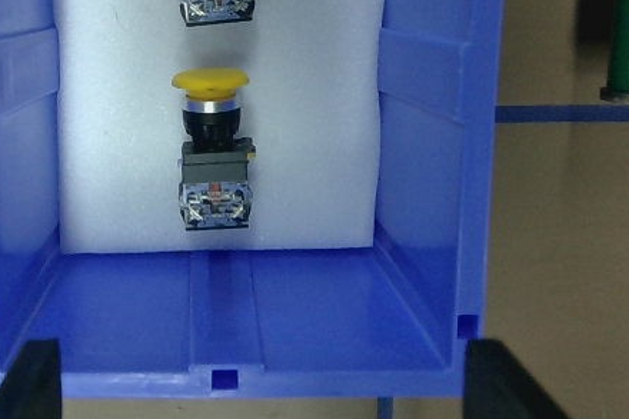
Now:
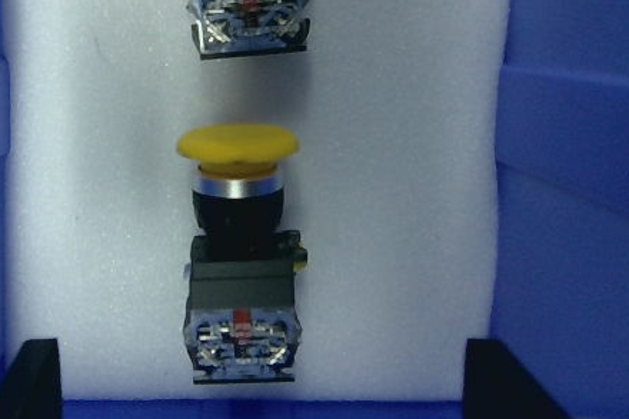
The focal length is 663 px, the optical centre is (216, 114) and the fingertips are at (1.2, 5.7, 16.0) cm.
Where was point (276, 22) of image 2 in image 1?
[233, 2]
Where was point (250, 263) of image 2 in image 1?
[219, 153]
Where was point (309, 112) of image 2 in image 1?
[256, 59]
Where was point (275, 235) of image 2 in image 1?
[235, 139]
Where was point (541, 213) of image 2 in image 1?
[407, 124]
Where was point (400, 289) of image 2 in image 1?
[318, 175]
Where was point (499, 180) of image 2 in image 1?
[381, 103]
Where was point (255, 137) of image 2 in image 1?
[221, 75]
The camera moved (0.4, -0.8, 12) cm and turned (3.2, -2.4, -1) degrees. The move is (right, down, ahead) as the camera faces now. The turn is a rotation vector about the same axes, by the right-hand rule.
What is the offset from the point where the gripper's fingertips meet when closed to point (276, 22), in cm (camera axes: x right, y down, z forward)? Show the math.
Match in image 1: (233, 2)
Lens distortion: small
Corrected for the turn = (233, 2) rotated by (-3.2, 2.4, 1) degrees = (262, 40)
Shift in y = 40 − 22 = 18 px
Pixels from centre = 40 − 114 = -74 px
Depth = (focal length × move down − pixels from centre × move ahead) ÷ shift = (663 × (-0.8) − (-74) × 12) ÷ 18 = (-530.4 − (-888)) ÷ 18 = 357.6 ÷ 18 = 19.9 cm
Right of the camera = (x − centre x) × depth ÷ focal length = (276 − 216) × 19.9 ÷ 663 = 1.8 cm
Down from the camera = (y − centre y) × depth ÷ focal length = (22 − 114) × 19.9 ÷ 663 = -2.8 cm
From the fingertips = (right, down, depth) − fingertips = (1.8, -2.8, 19.9) − (1.2, 5.7, 16.0) = (0.6, -8.5, 3.9) cm
Would the fingertips close on that exact spot? no
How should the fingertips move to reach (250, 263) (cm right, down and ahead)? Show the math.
Match in image 1: (219, 153)
Lens distortion: small
Corrected for the turn = (219, 153) rotated by (-3.2, 2.4, 1) degrees = (246, 191)
Shift in y = 191 − 263 = -72 px
Pixels from centre = 191 − 114 = 77 px
Depth = (focal length × move down − pixels from centre × move ahead) ÷ shift = (663 × (-0.8) − 77 × 12) ÷ (-72) = (-530.4 − 924) ÷ (-72) = -1454.4 ÷ (-72) = 20.2 cm
Right of the camera = (x − centre x) × depth ÷ focal length = (250 − 216) × 20.2 ÷ 663 = 1.0 cm
Down from the camera = (y − centre y) × depth ÷ focal length = (263 − 114) × 20.2 ÷ 663 = 4.5 cm
From the fingertips = (right, down, depth) − fingertips = (1.0, 4.5, 20.2) − (1.2, 5.7, 16.0) = (-0.2, -1.2, 4.2) cm
Would the fingertips close on that exact spot? no
